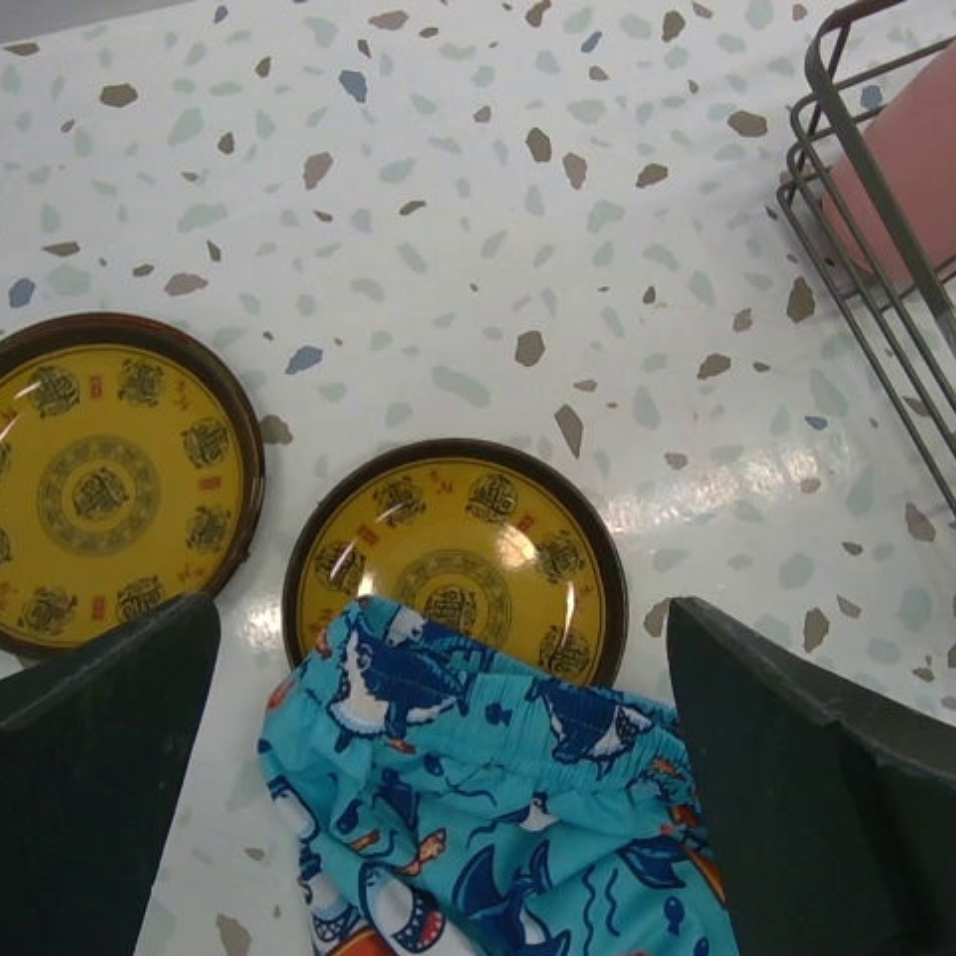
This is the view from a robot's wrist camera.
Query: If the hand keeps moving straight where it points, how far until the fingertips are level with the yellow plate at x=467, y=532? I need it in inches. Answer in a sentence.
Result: Along the tool axis, the yellow plate at x=467, y=532 sits beyond the tool tip by 5.6 in.
